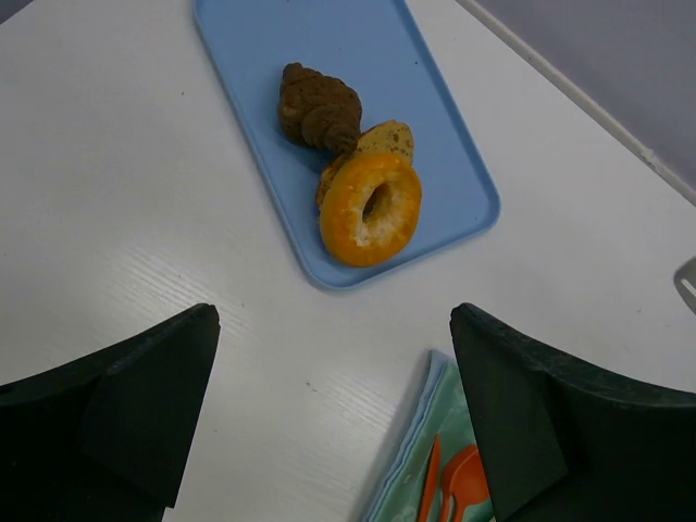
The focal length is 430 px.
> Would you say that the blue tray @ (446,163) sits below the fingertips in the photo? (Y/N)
N.
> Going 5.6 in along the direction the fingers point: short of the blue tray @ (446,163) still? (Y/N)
Y
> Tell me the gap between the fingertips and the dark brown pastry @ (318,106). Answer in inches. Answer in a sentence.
Distance from the claw tips to the dark brown pastry @ (318,106) is estimated at 9.3 in.
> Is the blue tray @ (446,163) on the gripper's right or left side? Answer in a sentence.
Relative to the end effector, the blue tray @ (446,163) falls on the right.
